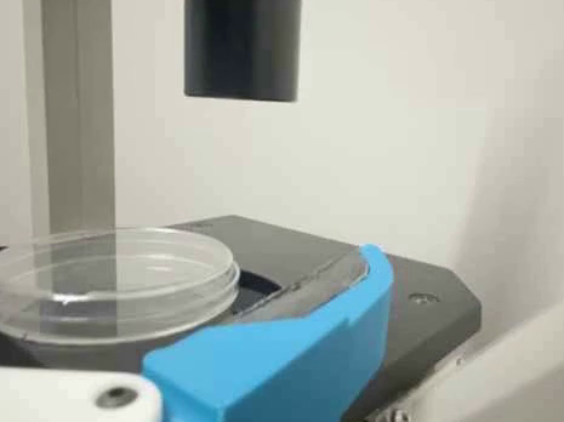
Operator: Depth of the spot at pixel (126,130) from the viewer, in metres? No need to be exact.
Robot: Depth: 0.57 m.
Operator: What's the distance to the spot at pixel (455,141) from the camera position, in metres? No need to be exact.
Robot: Roughly 0.37 m from the viewpoint.
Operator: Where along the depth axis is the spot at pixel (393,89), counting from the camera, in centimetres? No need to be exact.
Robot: Close to 39 cm.
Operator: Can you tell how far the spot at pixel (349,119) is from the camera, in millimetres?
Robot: Maybe 415 mm.
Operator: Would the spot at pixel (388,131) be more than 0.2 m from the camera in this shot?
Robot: Yes
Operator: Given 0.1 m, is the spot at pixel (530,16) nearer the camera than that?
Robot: No
